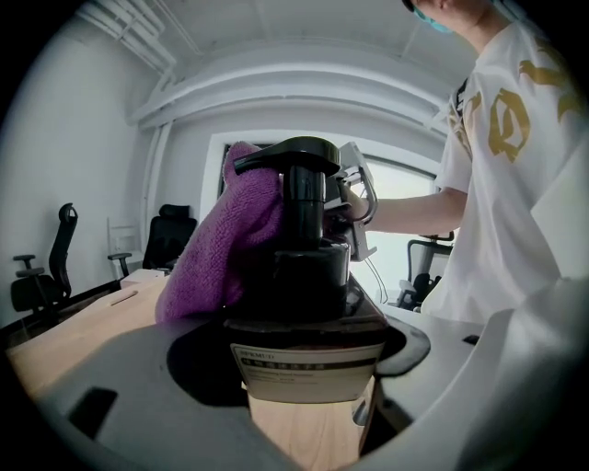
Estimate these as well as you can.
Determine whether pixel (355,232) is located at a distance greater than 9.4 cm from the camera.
Yes.
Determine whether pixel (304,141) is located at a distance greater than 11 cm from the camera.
No.
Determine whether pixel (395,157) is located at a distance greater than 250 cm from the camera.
No.
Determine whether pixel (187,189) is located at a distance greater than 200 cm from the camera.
No.
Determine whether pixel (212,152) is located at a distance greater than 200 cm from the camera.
No.
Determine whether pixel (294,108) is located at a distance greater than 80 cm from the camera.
Yes.
